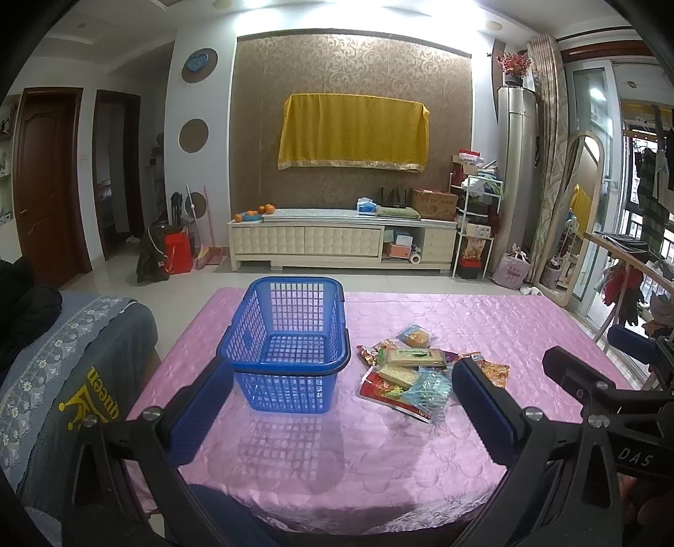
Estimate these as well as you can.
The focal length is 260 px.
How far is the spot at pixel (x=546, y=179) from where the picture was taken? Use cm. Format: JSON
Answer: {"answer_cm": 149.2}
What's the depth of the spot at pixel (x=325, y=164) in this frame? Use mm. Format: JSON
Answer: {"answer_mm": 1827}
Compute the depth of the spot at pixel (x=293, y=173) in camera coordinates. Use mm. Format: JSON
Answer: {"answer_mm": 1924}
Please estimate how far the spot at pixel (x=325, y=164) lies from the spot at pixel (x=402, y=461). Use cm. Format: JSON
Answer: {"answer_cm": 193.2}
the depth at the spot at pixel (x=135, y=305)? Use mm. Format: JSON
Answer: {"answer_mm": 641}
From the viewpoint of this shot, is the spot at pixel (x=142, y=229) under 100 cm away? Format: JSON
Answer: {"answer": false}
